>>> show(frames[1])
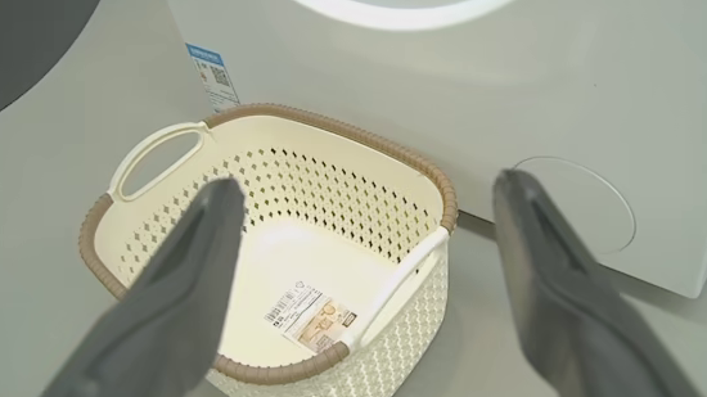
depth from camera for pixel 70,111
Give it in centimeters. Looking through the camera, pixel 70,111 is about 95.6 centimeters away.
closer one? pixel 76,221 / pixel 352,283 Comparing how far pixel 76,221 and pixel 352,283 are from the camera, the nearer is pixel 352,283.
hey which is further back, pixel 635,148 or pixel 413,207 Measured from the camera, the farther of pixel 635,148 and pixel 413,207 is pixel 413,207.
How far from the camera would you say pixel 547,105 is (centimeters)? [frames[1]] In camera coordinates, pixel 547,105 has a depth of 46.6 centimeters.
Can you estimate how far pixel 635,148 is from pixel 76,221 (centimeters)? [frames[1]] The distance from pixel 76,221 to pixel 635,148 is 62.3 centimeters.
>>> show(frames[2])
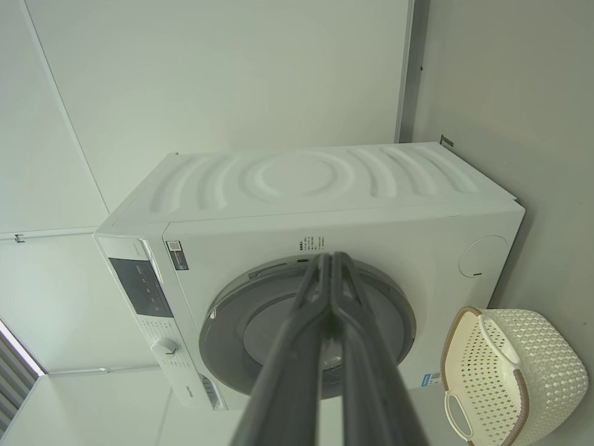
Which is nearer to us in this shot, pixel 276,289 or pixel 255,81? Looking at pixel 276,289 and pixel 255,81, the camera sits closer to pixel 276,289.
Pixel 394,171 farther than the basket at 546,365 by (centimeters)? Taking the basket at 546,365 as the reference, pixel 394,171 is farther away by 27.0 centimeters.
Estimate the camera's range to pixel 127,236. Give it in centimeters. Along the camera's viewing axis, pixel 127,236 is 54.5 centimeters out.
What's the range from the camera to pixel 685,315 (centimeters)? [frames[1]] From where the picture was taken, pixel 685,315 is about 54.3 centimeters away.
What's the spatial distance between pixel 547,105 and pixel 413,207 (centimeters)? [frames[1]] The segment joining pixel 547,105 and pixel 413,207 has a length of 14.6 centimeters.
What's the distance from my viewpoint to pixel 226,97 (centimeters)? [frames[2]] Pixel 226,97 sits 106.0 centimeters from the camera.
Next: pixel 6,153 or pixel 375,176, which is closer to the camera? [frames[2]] Of the two, pixel 6,153 and pixel 375,176, the one nearest the camera is pixel 375,176.
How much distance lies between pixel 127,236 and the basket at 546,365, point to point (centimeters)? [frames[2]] Measured point to point, pixel 127,236 and the basket at 546,365 are 72.2 centimeters apart.
